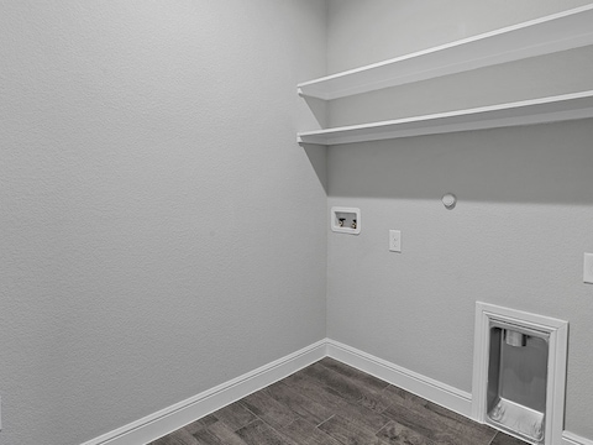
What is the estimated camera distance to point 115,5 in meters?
1.58

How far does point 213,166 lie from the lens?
6.29ft

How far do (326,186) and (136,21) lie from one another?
4.50ft

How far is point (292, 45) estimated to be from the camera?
2232 millimetres

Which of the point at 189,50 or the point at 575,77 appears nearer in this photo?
the point at 575,77

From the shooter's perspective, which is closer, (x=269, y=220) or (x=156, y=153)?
(x=156, y=153)

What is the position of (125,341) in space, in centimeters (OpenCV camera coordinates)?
(-74, 52, 168)

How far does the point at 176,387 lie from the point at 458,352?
55.5 inches

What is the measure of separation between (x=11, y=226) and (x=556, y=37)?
7.05ft

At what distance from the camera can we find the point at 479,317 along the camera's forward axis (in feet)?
5.96

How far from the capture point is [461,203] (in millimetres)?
1860

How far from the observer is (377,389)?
7.00ft

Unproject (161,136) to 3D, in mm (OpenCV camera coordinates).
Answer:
(-605, -385, 1735)

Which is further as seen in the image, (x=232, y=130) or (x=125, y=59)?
(x=232, y=130)

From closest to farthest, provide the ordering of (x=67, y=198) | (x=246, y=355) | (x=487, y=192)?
(x=67, y=198) → (x=487, y=192) → (x=246, y=355)

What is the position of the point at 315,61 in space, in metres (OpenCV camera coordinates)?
(0.12, -1.01, 2.38)

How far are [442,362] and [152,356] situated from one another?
4.74ft

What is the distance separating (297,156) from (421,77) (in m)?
0.81

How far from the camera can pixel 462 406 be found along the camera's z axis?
190 centimetres

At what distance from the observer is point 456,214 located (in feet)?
6.17

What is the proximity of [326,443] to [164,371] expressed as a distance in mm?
814

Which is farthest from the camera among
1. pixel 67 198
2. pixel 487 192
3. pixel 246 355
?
pixel 246 355

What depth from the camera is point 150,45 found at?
168 centimetres
